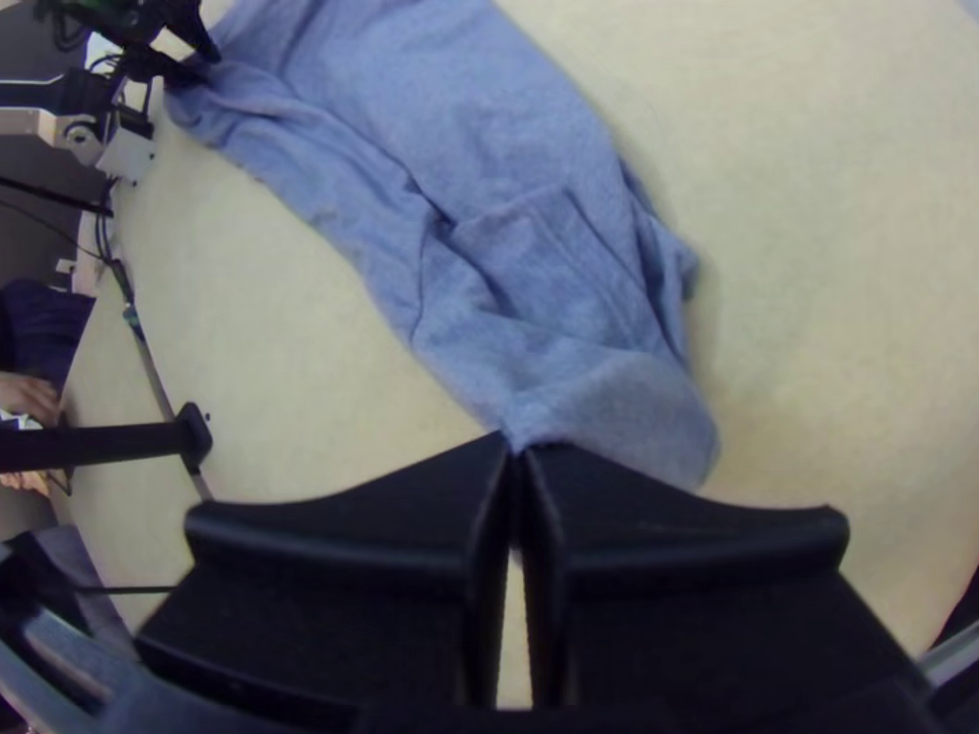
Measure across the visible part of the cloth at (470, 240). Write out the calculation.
Real span: about 16.6 cm
Opposite edges: (389, 323), (594, 115)
Span in pixels = sqrt((594 - 389)^2 + (323 - 115)^2) = 292 px
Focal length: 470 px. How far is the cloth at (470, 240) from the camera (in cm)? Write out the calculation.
Depth = focal length * real span / span in pixels = 470 * 16.6 / 292 = 26.7 cm
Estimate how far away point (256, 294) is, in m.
0.316
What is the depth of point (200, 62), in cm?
33.8
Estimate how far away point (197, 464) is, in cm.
32.0
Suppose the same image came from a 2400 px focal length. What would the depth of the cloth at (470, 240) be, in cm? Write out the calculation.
Depth = focal length * real span / span in pixels = 2400 * 16.6 / 292 = 136.4 cm
